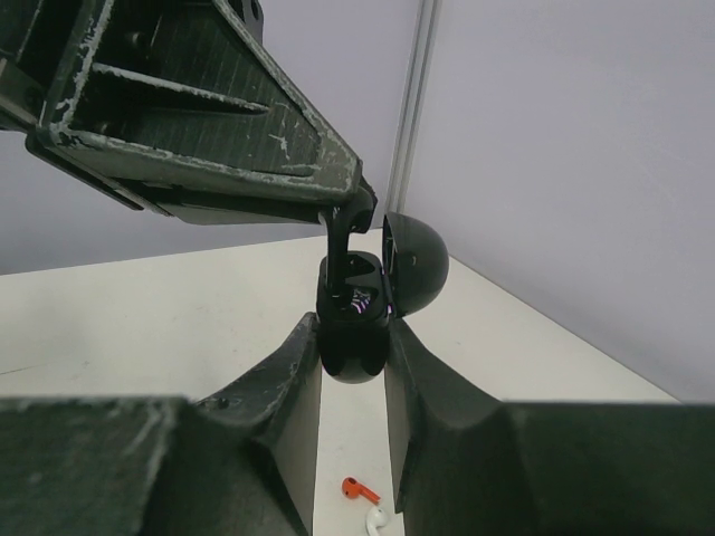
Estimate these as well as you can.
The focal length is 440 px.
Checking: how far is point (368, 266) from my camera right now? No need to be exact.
135 millimeters

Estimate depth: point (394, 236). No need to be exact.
125 millimeters

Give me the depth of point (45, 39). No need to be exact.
118 millimeters

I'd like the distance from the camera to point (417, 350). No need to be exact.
109 millimeters

